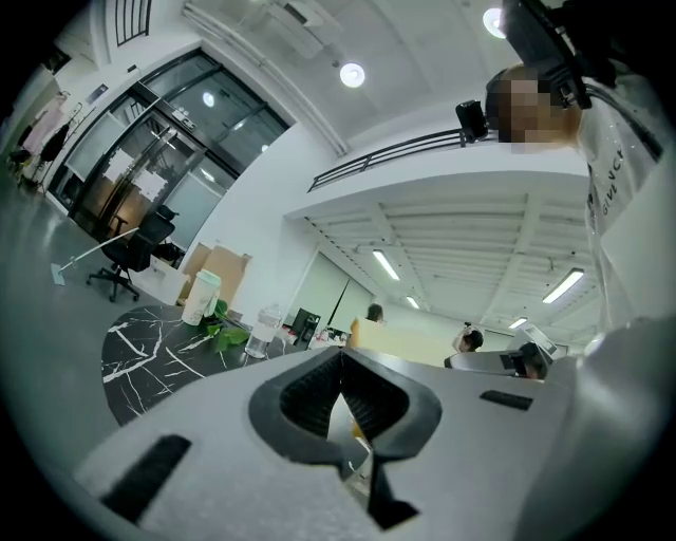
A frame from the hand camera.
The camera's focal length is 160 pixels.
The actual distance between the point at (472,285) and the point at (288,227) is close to 4.26 metres.
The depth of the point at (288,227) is 3.39 metres.
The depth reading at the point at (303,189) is 3.48 metres.
